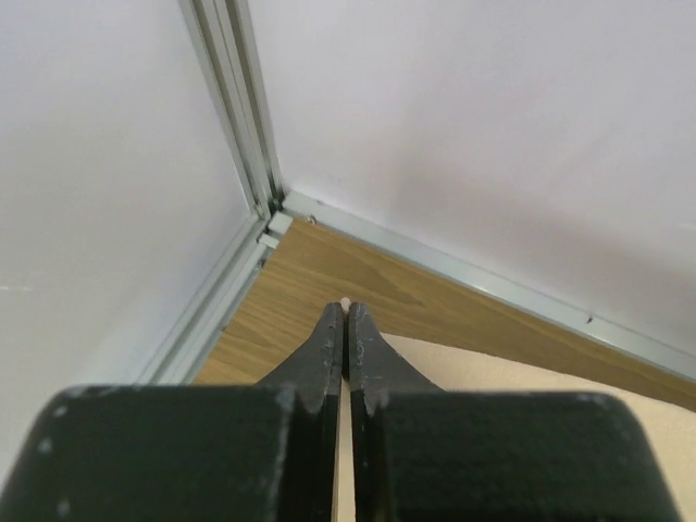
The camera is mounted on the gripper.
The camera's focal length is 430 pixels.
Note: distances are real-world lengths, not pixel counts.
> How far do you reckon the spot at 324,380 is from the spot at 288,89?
approximately 285mm
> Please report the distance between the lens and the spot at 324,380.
approximately 82mm
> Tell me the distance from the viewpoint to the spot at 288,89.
approximately 320mm
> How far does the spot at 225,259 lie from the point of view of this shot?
approximately 443mm
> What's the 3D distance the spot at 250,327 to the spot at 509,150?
approximately 252mm
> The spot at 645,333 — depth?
approximately 386mm
